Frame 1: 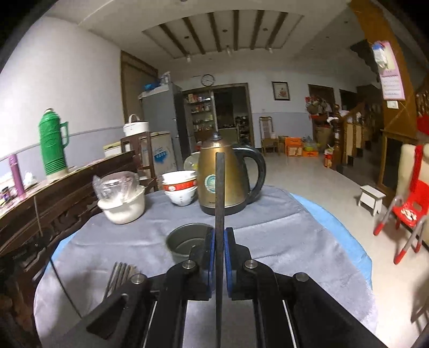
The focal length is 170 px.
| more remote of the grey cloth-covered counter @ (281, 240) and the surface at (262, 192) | The surface at (262, 192) |
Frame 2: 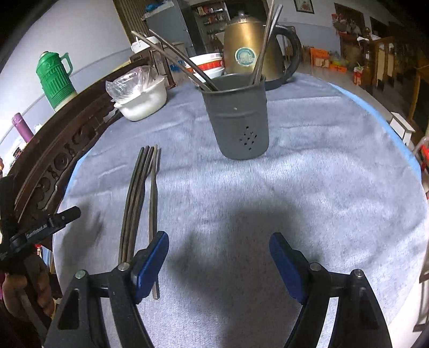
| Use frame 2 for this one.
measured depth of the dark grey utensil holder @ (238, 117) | 0.17 m |
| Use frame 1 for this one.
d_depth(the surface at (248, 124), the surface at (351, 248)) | 4.16 m |
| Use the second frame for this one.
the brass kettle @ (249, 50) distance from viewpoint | 0.28 m |
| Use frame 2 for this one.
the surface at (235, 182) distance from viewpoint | 0.20 m |
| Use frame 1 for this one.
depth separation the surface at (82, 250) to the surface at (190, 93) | 3.81 m |
